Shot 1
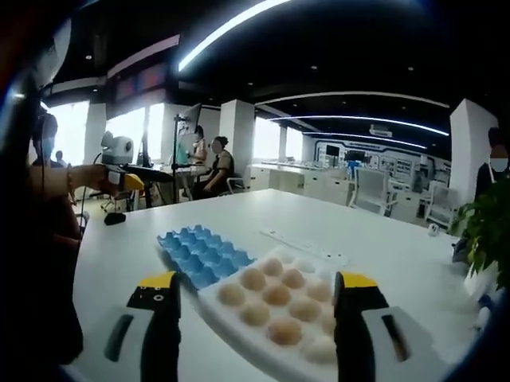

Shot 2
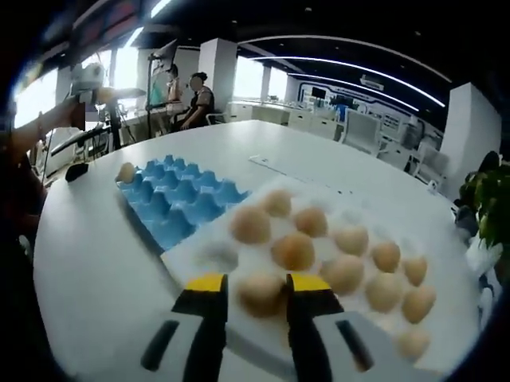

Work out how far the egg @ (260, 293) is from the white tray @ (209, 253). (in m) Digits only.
0.06

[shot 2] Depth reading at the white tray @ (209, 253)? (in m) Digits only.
0.14

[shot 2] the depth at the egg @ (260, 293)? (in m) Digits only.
0.11

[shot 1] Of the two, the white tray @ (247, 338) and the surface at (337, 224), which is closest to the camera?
white tray @ (247, 338)

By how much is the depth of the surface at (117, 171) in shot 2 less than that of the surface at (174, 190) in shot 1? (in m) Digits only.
1.53

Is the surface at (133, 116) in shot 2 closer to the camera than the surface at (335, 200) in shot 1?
Yes

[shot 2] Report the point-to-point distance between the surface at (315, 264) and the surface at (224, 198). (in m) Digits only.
0.15

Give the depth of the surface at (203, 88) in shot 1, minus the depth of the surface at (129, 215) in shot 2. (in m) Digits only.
3.18

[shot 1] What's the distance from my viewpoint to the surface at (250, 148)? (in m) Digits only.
4.74

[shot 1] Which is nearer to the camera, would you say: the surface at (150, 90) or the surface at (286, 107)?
surface at (150, 90)

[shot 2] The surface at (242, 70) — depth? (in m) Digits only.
4.45

